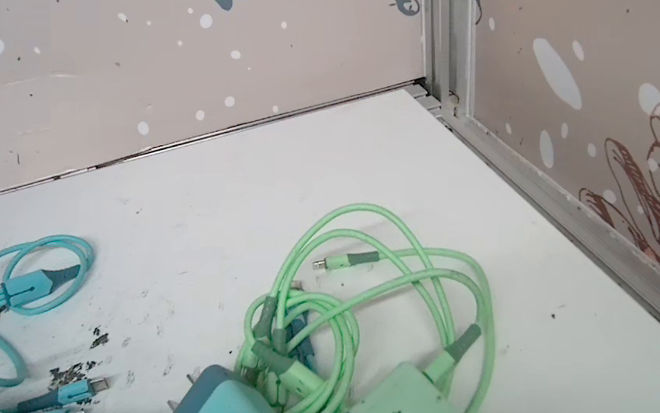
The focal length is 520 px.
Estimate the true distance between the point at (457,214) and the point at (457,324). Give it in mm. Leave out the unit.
87

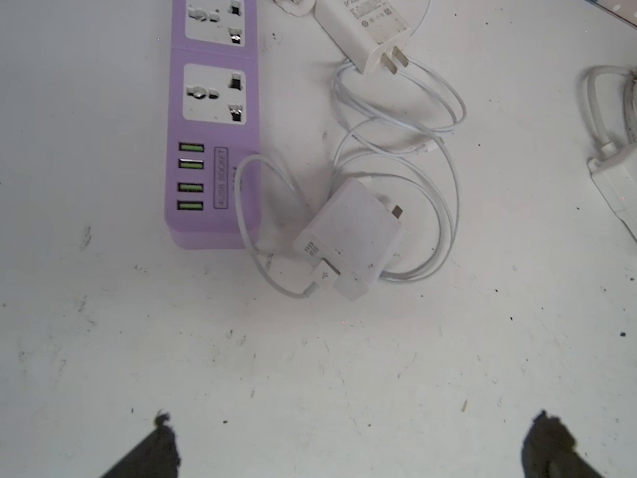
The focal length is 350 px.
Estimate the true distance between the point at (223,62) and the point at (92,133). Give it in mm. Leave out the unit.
85

